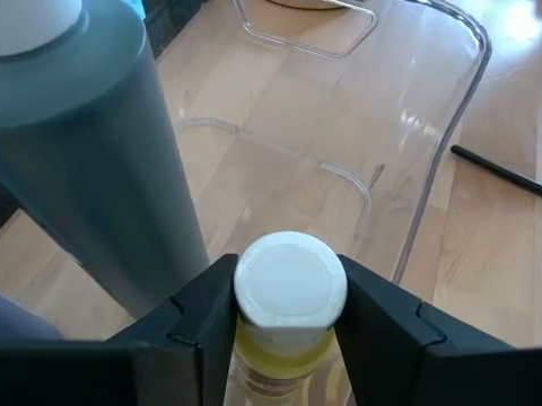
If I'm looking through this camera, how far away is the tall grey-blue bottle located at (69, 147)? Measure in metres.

around 0.070 metres

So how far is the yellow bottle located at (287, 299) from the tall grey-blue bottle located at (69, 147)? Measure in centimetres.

around 5.5 centimetres

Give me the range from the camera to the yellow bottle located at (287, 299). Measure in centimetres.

around 8.1 centimetres

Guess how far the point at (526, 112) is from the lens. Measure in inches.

around 10.6 inches

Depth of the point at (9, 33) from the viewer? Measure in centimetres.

around 5.8 centimetres

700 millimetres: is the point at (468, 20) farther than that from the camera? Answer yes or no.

no

